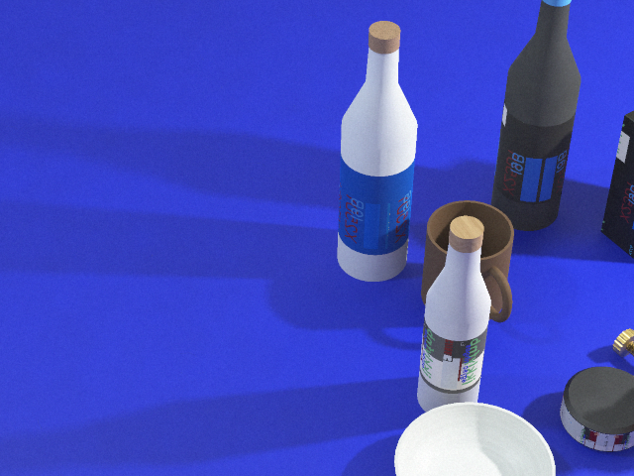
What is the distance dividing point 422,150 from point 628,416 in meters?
0.462

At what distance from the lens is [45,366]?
1.476 metres

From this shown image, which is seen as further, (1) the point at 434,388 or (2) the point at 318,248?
(2) the point at 318,248

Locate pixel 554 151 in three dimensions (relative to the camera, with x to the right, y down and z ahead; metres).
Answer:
(0.251, -0.092, 1.551)

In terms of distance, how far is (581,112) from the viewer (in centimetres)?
178.0

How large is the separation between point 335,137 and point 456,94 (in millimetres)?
171

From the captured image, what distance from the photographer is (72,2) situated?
1.931 m

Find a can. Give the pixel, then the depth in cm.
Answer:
(599, 409), 140.0 cm

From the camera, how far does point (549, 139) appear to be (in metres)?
1.536

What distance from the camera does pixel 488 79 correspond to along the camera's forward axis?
1.824 meters

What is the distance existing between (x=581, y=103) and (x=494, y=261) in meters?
0.402

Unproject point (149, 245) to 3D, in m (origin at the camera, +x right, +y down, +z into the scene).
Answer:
(-0.184, 0.008, 1.603)

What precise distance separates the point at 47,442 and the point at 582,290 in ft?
1.910

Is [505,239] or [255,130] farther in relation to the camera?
[255,130]

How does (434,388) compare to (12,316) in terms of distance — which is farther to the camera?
(12,316)

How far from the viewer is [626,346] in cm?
148.3

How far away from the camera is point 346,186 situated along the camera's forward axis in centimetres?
149.6

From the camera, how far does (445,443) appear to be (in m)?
1.401
